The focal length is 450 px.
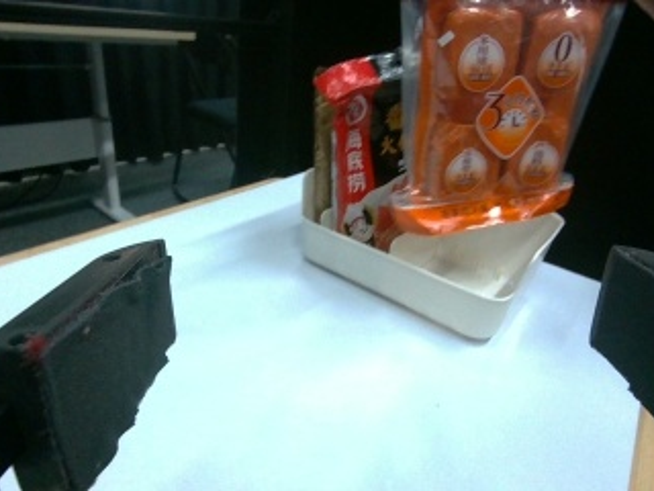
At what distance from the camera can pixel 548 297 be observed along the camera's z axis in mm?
463

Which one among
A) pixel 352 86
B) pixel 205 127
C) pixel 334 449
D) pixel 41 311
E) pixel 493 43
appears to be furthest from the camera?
pixel 205 127

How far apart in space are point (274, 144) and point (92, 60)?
72.0 centimetres

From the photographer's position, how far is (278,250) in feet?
1.615

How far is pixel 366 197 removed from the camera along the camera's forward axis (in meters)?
0.428

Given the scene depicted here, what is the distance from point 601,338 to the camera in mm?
87

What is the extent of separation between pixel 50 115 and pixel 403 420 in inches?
81.39

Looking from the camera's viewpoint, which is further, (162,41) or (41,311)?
(162,41)

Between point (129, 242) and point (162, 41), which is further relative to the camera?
point (162, 41)

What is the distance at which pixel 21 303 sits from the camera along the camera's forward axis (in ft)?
1.204

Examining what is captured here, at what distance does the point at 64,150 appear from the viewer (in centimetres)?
168.0

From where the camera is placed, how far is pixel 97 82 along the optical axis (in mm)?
1635

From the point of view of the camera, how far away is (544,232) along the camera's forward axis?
1.400 feet

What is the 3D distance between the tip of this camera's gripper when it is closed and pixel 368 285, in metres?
0.322

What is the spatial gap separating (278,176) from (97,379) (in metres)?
1.560

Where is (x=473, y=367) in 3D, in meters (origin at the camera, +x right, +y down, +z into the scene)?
(0.120, 0.100, 0.359)

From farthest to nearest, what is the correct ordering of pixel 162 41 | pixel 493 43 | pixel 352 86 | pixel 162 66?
pixel 162 66
pixel 162 41
pixel 352 86
pixel 493 43

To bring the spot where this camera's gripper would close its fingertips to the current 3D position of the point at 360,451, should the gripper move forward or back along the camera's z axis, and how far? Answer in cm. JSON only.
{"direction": "forward", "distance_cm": 16.7}

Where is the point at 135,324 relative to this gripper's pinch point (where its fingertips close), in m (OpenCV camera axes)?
(-0.046, 0.006, -0.036)

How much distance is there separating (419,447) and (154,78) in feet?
8.131

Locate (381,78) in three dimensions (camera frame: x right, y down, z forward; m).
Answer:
(0.047, -0.142, 0.376)

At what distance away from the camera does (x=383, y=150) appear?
1.381ft

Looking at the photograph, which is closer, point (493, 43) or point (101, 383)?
point (101, 383)

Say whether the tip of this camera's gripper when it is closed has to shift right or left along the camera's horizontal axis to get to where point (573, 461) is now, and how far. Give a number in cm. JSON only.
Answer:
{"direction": "right", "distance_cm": 15.0}

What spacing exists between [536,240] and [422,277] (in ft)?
0.457

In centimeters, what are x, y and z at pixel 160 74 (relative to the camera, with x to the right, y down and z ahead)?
(-87.3, -89.8, 235.8)

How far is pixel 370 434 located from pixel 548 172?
0.255 meters
